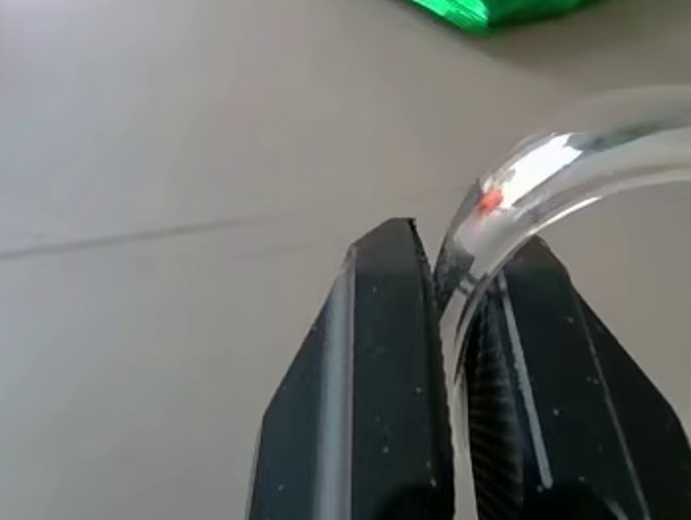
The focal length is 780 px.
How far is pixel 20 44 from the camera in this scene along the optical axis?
1.075ft

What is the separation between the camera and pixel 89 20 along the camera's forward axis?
1.149 ft

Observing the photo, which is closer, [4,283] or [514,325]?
[514,325]

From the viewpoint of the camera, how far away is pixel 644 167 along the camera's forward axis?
0.08 metres

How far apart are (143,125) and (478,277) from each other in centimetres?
22.9

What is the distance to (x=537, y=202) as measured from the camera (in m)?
0.08

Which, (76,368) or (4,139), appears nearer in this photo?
(76,368)

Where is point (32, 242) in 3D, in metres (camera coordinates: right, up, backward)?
(-0.092, 0.006, -0.231)

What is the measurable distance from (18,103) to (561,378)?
273 mm

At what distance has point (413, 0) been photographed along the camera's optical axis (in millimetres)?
383

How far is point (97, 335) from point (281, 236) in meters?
0.06

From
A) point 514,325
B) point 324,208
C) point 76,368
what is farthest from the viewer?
point 324,208

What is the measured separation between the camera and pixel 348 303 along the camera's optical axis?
0.07m

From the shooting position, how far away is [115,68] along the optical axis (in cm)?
31.6

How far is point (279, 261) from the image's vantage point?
23.1 centimetres

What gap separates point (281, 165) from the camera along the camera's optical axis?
0.27 m

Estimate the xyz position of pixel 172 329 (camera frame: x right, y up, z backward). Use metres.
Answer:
(-0.045, -0.018, -0.209)

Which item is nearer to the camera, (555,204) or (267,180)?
(555,204)

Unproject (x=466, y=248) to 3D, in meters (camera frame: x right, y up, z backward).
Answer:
(0.012, 0.001, -0.080)

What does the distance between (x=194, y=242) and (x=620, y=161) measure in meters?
0.17

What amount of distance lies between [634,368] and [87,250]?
19.0 cm

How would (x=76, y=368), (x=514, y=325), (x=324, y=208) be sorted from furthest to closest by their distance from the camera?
(x=324, y=208), (x=76, y=368), (x=514, y=325)

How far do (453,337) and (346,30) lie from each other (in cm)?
30.6
